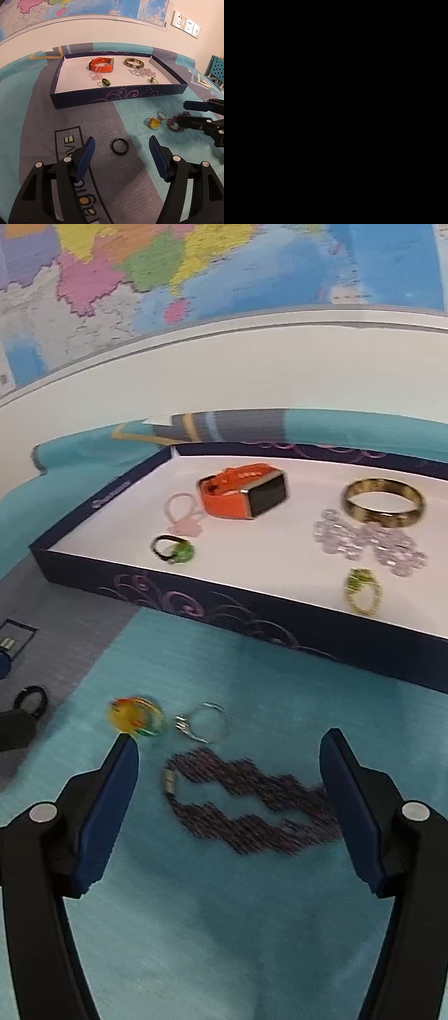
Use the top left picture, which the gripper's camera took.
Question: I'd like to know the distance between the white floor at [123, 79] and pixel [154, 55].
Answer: Straight line: 288 millimetres.

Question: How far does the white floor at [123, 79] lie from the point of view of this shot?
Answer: Approximately 233 millimetres.

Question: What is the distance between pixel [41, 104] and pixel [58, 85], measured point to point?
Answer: My estimate is 54 millimetres.

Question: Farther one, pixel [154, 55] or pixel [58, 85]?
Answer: Pixel [154, 55] is further.

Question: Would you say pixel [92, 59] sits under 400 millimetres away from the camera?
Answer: yes

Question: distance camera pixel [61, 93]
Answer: 142 millimetres from the camera.

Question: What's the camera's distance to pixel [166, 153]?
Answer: The depth is 77 millimetres.

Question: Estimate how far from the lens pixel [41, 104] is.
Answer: Pixel [41, 104] sits about 167 millimetres away.

